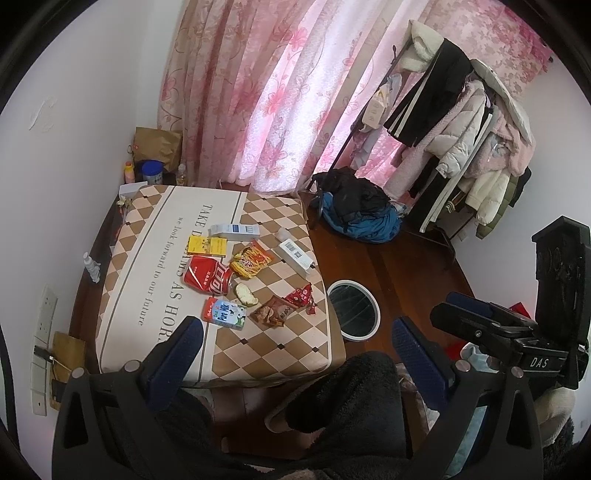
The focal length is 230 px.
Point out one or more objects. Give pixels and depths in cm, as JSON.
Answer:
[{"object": "orange-yellow snack packet", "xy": [250, 263], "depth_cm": 55.7}, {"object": "red torn wrapper", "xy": [301, 297], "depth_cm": 52.8}, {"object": "white long box", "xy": [297, 256], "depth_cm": 59.9}, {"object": "white-and-blue carton", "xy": [235, 231], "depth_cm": 57.8}, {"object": "brown crumpled wrapper", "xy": [272, 315], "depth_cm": 47.8}, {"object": "blue-and-red milk carton", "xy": [225, 313], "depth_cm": 43.4}]

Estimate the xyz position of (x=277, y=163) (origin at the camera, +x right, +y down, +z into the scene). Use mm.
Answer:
(-116, -506, 1248)

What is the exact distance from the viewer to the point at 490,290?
1423 mm

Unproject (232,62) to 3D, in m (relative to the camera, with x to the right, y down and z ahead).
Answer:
(-0.278, -0.806, 0.689)

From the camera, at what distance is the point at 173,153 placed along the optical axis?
1061 mm

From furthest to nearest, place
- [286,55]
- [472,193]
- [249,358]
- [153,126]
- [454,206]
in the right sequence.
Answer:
[454,206], [472,193], [153,126], [286,55], [249,358]

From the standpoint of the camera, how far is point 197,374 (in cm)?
36.4

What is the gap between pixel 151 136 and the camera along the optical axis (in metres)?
0.95

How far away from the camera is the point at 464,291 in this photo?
1.63m

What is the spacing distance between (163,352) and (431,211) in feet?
4.88

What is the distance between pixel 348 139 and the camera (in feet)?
3.75

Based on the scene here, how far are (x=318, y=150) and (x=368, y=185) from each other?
393 mm

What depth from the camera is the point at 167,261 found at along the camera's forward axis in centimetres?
48.7

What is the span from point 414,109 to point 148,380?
1303 mm

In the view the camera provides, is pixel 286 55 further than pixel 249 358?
Yes

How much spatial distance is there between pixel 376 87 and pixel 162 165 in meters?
1.29

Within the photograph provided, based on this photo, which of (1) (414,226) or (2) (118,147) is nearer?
(2) (118,147)

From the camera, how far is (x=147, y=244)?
0.49 metres
